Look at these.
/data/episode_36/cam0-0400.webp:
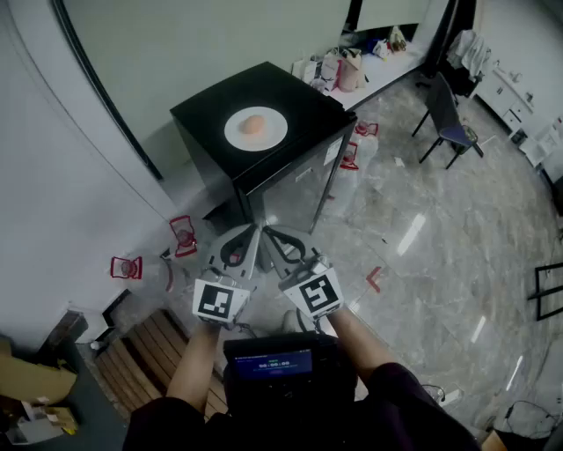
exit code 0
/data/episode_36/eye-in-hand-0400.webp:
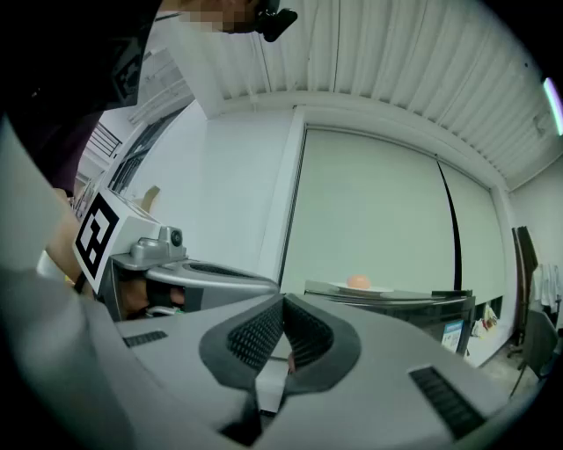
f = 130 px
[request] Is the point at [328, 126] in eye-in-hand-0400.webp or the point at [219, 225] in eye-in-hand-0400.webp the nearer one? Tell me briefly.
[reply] That would be the point at [219, 225] in eye-in-hand-0400.webp.
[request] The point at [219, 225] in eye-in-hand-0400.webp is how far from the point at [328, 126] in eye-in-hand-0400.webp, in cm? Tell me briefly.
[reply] That's roughly 145.6 centimeters.
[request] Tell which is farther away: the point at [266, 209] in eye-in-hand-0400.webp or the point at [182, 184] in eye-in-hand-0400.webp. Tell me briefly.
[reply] Probably the point at [182, 184] in eye-in-hand-0400.webp.
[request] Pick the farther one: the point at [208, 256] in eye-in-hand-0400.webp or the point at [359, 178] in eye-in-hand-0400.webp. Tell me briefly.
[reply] The point at [359, 178] in eye-in-hand-0400.webp.
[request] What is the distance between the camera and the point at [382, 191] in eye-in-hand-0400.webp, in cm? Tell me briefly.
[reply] 96.9 centimeters from the camera.
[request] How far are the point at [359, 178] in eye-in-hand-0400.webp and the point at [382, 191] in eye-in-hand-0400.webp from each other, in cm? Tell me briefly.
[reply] Somewhere around 23.0 centimeters.
